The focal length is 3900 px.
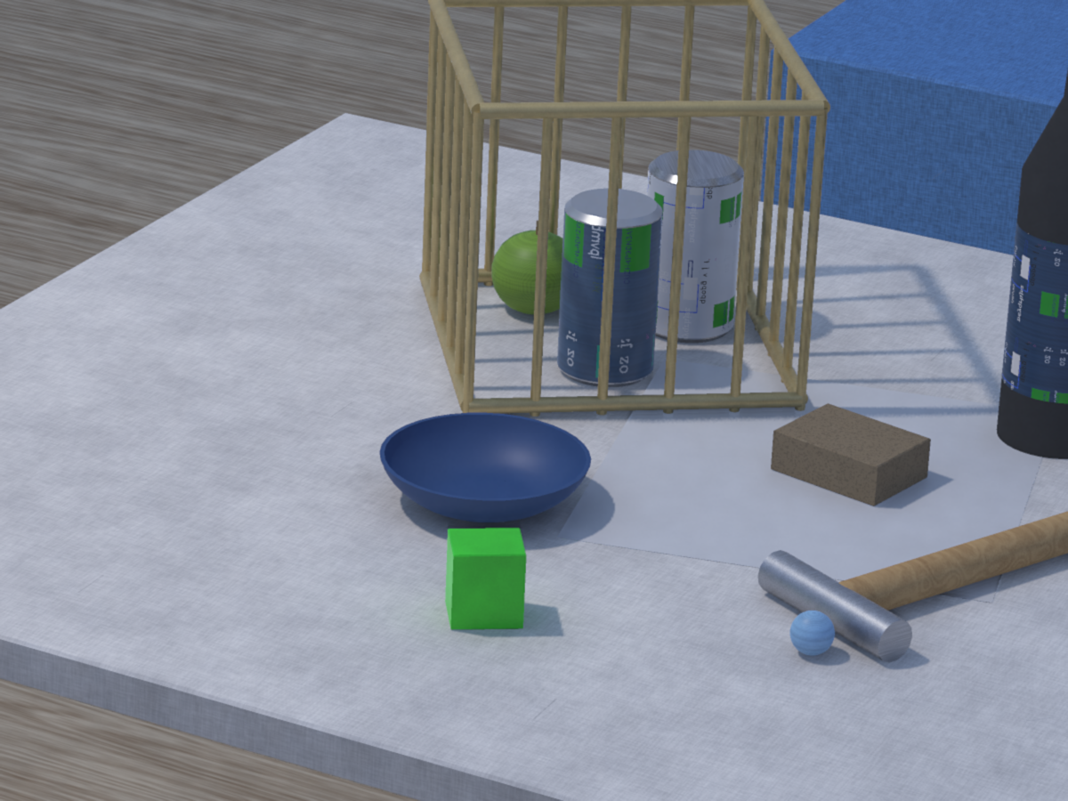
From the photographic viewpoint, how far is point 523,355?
2.68 meters

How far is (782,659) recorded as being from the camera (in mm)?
2281

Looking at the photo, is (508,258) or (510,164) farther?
(510,164)

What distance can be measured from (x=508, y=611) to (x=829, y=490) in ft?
0.97

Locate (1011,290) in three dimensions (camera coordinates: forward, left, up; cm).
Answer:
(255.0, -31.3, 7.2)

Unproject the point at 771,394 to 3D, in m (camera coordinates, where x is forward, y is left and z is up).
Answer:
(2.608, -0.159, 0.004)

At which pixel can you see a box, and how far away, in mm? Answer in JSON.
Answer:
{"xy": [850, 454], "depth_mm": 2483}

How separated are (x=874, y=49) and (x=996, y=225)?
241 millimetres

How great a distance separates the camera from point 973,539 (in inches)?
96.12

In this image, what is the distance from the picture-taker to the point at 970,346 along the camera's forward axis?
2.73 metres

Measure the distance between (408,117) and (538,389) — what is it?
2.42 meters

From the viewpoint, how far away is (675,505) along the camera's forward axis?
247.0 cm

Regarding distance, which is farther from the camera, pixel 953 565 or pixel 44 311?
pixel 44 311

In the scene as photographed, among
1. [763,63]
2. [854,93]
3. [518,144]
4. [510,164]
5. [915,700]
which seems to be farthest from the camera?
[518,144]

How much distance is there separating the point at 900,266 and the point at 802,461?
397 mm

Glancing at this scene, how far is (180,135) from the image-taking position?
4869 mm

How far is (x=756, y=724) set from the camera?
2.21m

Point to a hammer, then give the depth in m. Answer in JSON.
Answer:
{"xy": [907, 582], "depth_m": 2.337}

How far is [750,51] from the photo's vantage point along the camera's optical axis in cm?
275.3
